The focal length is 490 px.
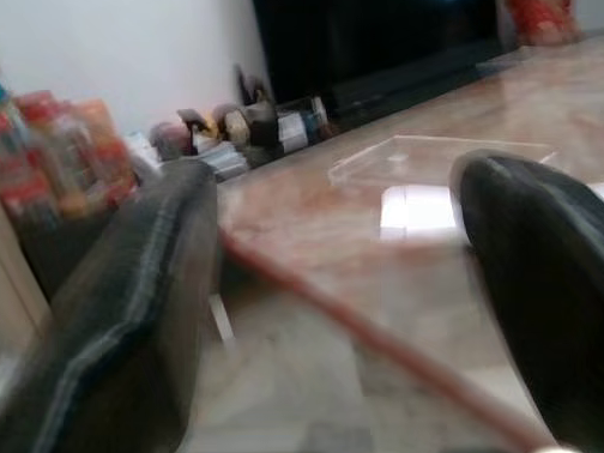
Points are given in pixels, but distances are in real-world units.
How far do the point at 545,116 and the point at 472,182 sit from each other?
45.3 centimetres

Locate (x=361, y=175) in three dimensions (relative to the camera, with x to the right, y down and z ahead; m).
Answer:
(0.053, -0.047, 0.443)

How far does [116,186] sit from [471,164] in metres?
1.186

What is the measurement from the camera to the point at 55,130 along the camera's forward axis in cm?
106.7

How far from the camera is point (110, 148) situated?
122.3 centimetres

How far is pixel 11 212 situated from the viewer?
1.021 meters

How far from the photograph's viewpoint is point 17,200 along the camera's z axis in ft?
3.344

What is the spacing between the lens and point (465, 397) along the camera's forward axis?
189mm

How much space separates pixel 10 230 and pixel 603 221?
1139 mm

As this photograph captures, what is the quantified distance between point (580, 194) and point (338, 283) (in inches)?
8.56

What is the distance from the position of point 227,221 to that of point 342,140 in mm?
215

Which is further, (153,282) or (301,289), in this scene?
(301,289)

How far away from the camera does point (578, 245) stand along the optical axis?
6.4 cm

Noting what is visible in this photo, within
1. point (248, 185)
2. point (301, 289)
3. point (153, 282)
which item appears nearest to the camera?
point (153, 282)

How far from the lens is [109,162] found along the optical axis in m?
1.221

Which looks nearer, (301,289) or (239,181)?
(301,289)

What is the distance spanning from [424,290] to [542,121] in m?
0.300

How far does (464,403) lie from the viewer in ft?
0.617

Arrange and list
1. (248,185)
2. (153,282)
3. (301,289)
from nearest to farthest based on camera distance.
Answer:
(153,282) < (301,289) < (248,185)

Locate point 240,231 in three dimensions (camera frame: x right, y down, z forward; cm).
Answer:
(-5.1, 0.4, 39.5)

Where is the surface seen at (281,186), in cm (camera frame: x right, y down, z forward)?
(-2.2, -4.0, 47.5)

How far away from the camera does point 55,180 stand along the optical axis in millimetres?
1105
